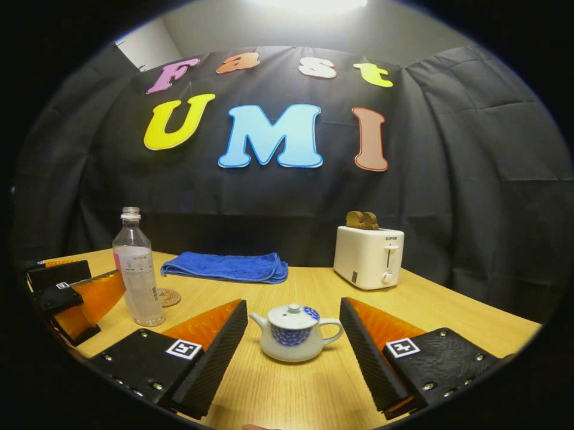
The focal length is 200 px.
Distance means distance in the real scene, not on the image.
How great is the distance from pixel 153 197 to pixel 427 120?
4.087 ft

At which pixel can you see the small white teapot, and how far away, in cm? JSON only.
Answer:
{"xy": [293, 333], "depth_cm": 15.5}

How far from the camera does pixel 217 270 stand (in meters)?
0.460

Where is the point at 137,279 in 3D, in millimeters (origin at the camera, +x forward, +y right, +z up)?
(180, -198, -94)

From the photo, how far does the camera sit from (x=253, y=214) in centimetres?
60.2

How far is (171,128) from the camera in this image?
58.0 centimetres

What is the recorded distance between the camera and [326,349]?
194 mm

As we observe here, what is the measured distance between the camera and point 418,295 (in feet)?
1.091

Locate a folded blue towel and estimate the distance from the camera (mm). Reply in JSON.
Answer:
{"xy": [226, 267], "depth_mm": 482}

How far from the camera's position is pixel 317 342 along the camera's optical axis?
166mm

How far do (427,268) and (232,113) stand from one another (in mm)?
1001

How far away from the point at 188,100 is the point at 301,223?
2.484 feet

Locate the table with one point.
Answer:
(304, 388)

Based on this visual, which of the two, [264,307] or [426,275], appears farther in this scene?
[426,275]

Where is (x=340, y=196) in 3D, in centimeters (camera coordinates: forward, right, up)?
(62.0, 17.9, 7.2)

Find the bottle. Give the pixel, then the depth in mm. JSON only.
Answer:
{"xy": [137, 276], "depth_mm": 180}

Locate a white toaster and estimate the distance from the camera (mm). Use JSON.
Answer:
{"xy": [368, 257], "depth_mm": 398}

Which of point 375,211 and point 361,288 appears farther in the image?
point 375,211

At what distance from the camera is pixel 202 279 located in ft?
1.422

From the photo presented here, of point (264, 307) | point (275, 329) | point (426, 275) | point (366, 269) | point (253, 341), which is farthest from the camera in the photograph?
point (426, 275)

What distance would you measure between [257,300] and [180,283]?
19.7 centimetres

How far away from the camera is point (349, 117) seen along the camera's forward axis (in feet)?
2.064
